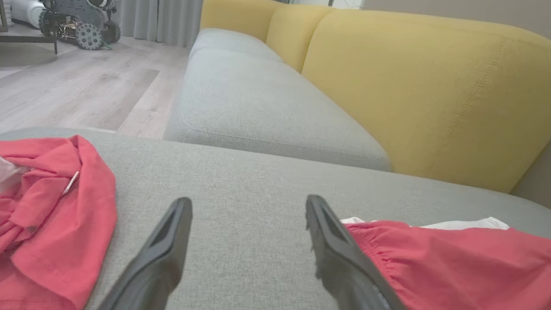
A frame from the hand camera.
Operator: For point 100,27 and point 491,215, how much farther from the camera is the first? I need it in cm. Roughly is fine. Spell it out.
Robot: one hundred ninety-five centimetres
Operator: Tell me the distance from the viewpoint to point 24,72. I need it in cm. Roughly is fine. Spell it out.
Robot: one hundred fifty-four centimetres
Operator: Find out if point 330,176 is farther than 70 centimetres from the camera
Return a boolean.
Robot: false
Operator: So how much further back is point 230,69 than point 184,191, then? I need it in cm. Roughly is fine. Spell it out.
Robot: seventy-five centimetres
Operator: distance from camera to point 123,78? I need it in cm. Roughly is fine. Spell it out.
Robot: one hundred eighty-five centimetres
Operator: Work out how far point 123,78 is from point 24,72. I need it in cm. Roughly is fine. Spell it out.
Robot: fifty-four centimetres
